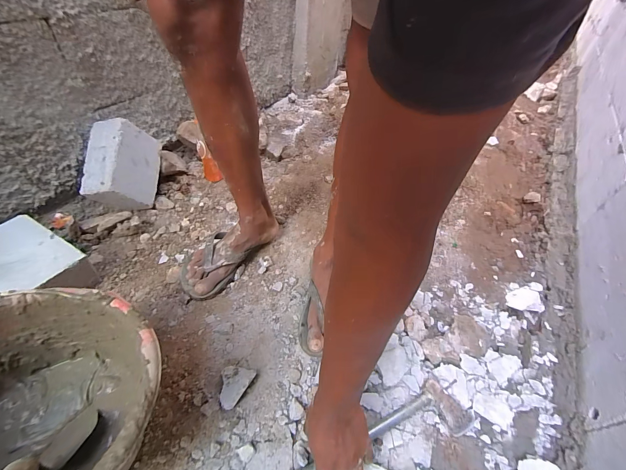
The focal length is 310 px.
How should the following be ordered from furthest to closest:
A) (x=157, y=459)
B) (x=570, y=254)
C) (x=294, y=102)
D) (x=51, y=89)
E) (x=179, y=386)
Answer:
(x=294, y=102) → (x=570, y=254) → (x=51, y=89) → (x=179, y=386) → (x=157, y=459)

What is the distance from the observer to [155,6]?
14.36 inches

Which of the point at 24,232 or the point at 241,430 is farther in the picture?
the point at 24,232

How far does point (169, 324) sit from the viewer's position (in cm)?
58.7

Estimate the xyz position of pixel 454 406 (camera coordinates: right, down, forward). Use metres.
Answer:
(0.253, 0.308, 0.550)

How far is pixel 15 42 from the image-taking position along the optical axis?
1.939ft

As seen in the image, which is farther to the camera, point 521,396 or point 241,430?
point 521,396

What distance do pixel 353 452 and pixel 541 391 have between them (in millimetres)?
415

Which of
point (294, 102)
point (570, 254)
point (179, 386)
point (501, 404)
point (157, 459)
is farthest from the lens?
point (294, 102)

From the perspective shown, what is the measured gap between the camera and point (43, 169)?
722 millimetres

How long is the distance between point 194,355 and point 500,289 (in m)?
0.730

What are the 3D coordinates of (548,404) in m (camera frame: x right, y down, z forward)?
(0.422, 0.303, 0.548)

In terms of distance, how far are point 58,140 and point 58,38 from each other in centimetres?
21.9

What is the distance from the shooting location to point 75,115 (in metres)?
0.735

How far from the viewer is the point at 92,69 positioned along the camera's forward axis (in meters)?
0.722

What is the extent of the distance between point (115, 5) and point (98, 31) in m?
0.073

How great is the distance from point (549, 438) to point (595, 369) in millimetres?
142

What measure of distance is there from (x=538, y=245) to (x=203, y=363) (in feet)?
3.081

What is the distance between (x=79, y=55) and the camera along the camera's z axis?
2.258ft

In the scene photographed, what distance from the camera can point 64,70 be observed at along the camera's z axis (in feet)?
2.236

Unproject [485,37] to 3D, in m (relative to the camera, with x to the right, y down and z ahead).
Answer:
(0.071, -0.082, 0.126)

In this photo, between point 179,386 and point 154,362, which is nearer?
point 154,362

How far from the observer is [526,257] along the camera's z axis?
83.5cm
